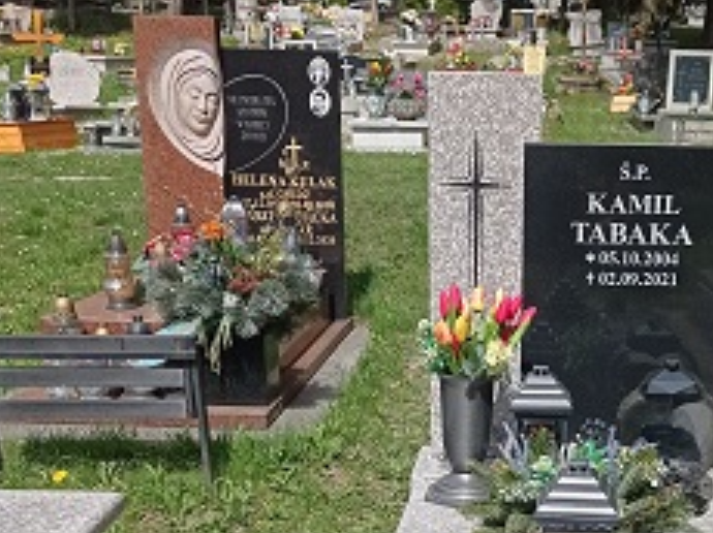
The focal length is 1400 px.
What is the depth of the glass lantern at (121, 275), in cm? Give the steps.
Edges: (120, 232), (120, 309)
Real span ~ 31.0 cm
Span in pixels = 309 - 232 = 77 px
Depth = focal length * real span / span in pixels = 1400 * 31.0 / 77 = 563.6 cm
